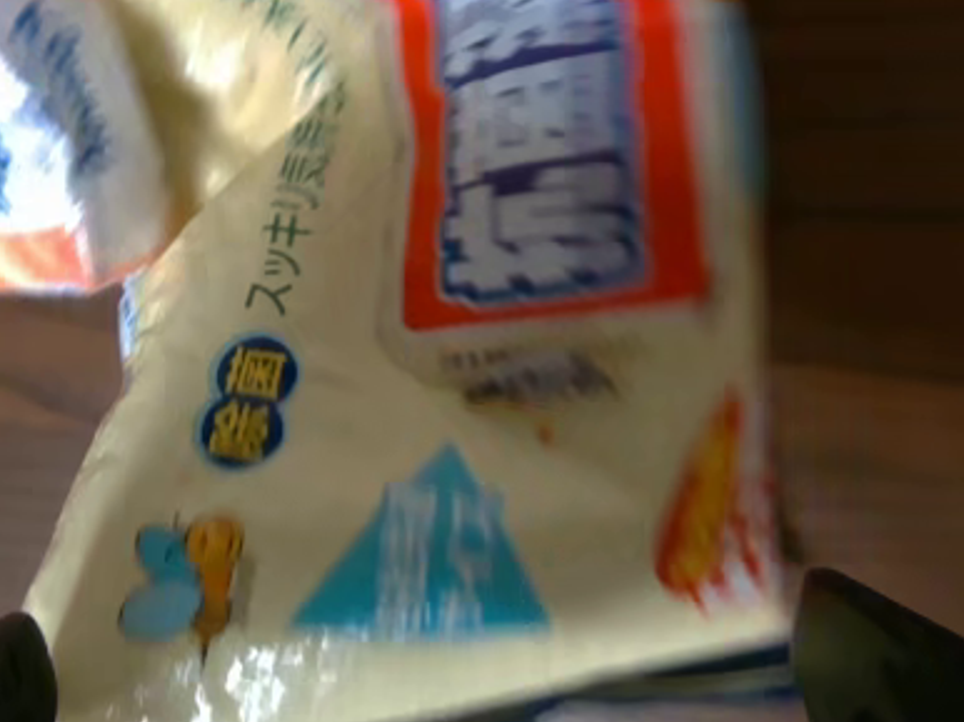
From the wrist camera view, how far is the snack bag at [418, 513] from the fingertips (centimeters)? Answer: Around 1.8 centimeters, I'd say.
